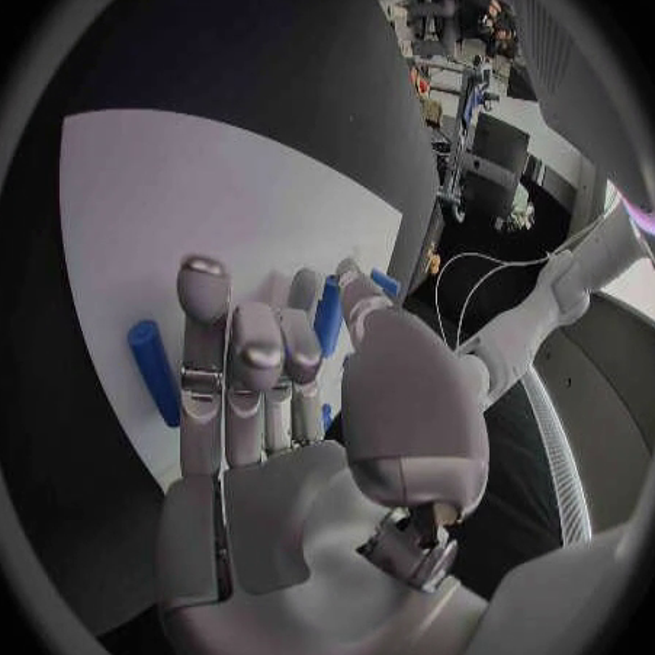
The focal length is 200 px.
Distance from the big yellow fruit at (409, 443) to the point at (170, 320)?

no big yellow fruit visible

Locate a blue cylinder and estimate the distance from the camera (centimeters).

(156, 372), 6.6 cm

